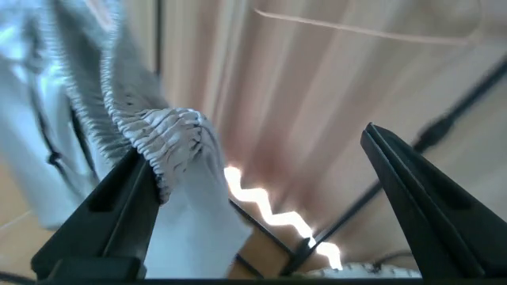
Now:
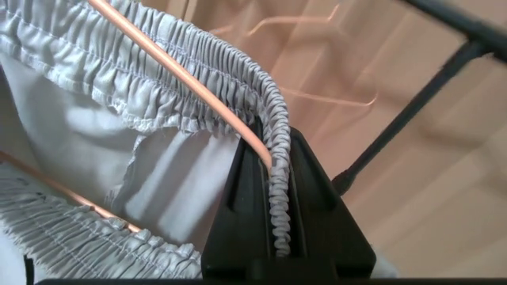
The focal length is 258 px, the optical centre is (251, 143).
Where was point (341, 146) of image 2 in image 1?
[427, 93]
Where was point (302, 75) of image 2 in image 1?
[379, 13]
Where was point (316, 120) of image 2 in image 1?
[397, 65]
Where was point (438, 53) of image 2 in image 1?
out of view
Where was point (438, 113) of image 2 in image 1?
out of view
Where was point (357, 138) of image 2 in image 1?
[449, 81]
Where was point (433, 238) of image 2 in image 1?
out of view
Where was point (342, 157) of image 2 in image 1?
[429, 104]
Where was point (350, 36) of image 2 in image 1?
out of view
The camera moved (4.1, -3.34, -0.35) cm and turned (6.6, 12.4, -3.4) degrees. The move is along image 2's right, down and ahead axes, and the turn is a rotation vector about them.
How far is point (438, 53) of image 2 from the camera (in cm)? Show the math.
Same point in image 1: out of view, so can't triangulate
Depth by eye ≈ 49.9 cm
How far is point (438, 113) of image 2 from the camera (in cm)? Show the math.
Same point in image 1: out of view, so can't triangulate
Depth by eye ≈ 54.3 cm
